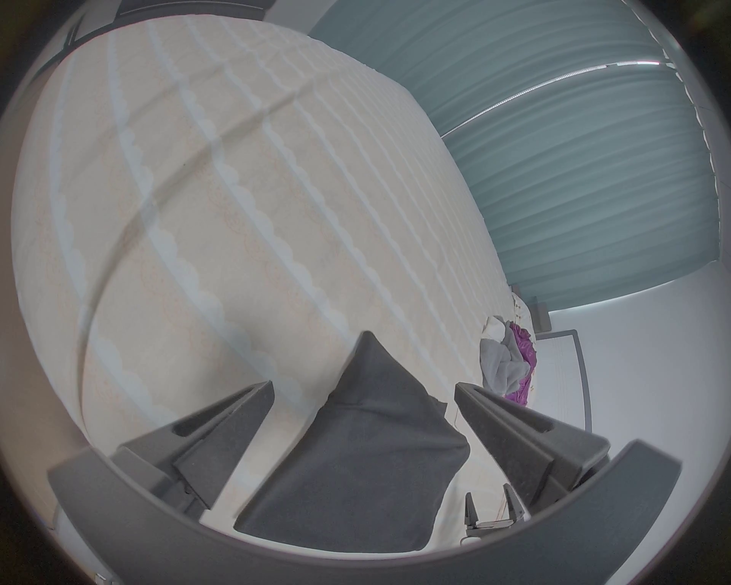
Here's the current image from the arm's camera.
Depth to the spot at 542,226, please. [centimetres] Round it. 108
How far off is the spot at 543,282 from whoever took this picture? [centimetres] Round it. 132
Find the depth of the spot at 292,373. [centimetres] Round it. 15
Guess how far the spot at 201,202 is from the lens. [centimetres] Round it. 12
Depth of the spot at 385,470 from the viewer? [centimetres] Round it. 17
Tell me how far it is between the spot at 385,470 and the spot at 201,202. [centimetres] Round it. 31
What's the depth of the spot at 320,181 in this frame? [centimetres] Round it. 21
